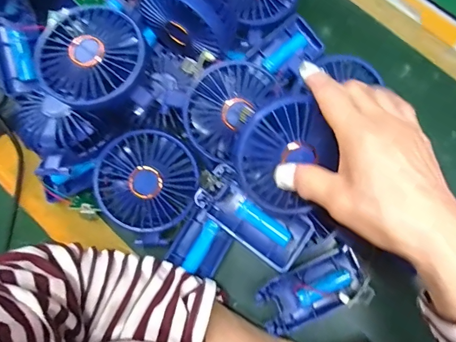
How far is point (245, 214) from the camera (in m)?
0.301
